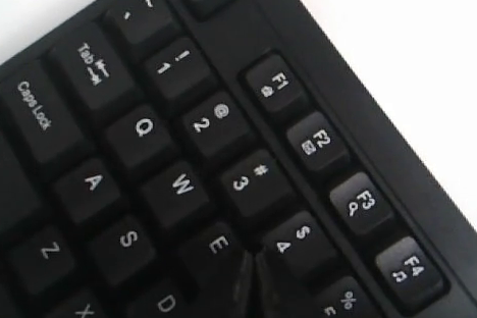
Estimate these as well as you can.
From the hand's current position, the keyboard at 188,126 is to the left.
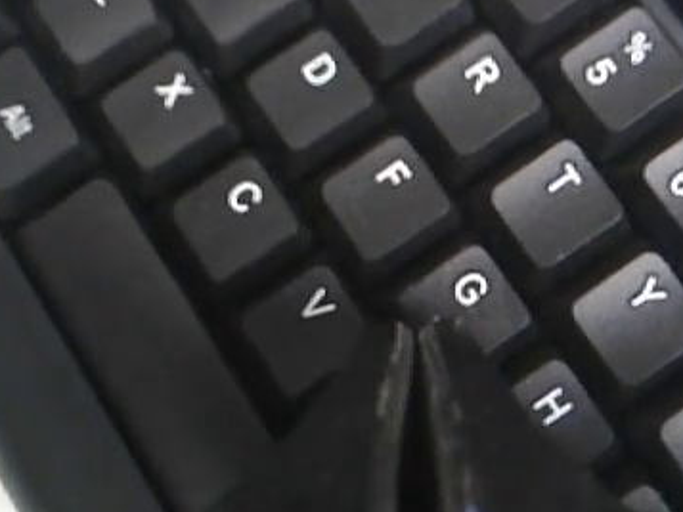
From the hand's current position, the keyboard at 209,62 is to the left.
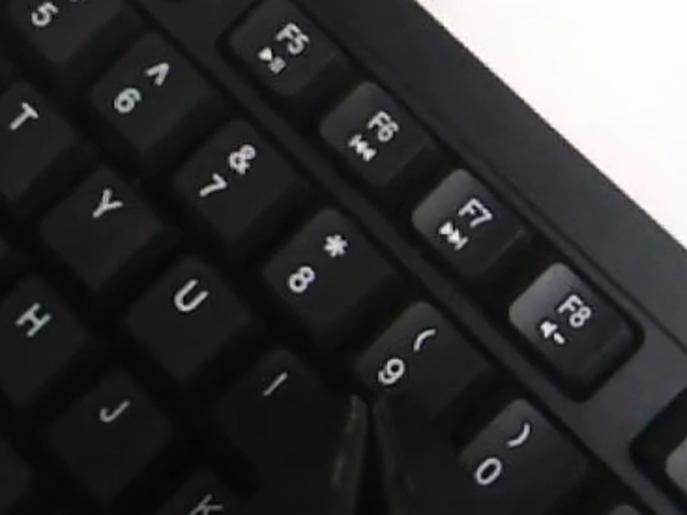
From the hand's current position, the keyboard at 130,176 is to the left.
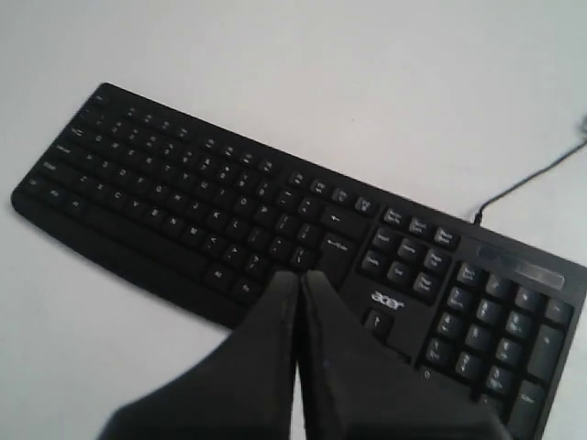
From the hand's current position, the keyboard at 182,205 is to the left.
